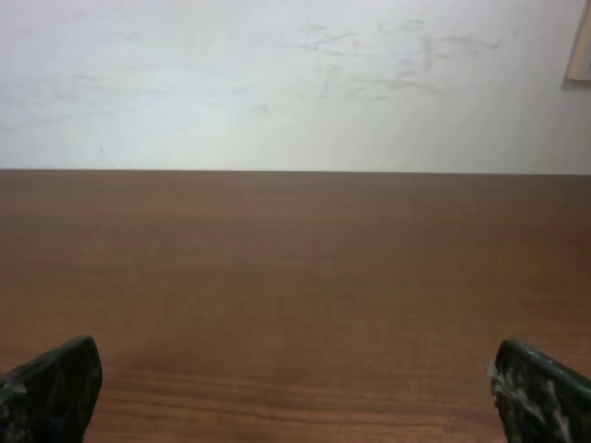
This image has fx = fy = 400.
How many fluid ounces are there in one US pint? There are 16 US fluid ounces in one US pint.
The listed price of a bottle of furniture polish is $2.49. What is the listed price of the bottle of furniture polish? The listed price of the furniture polish is $2.49.
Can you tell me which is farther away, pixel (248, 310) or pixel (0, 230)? Pixel (0, 230)
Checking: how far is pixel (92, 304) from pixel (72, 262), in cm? 8.5 centimetres
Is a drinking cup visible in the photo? No, there is not.
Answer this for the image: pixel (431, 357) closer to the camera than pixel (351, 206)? Yes
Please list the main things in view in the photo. Brown wooden surface, scuffed white wall, two dark gripper fingers, part of a beige object
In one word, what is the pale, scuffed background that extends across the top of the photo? Wall
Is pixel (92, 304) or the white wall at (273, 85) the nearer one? Pixel (92, 304)
